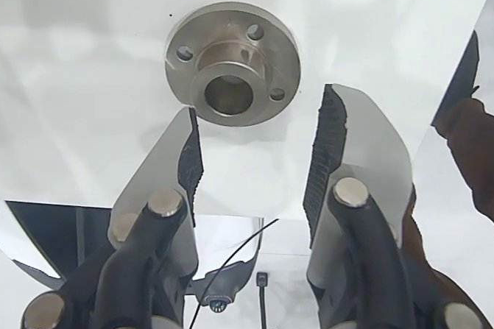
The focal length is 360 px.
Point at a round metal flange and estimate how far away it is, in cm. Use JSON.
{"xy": [231, 72], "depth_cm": 13.1}
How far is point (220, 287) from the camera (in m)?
0.795
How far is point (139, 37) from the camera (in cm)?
14.5
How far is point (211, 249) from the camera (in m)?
0.727
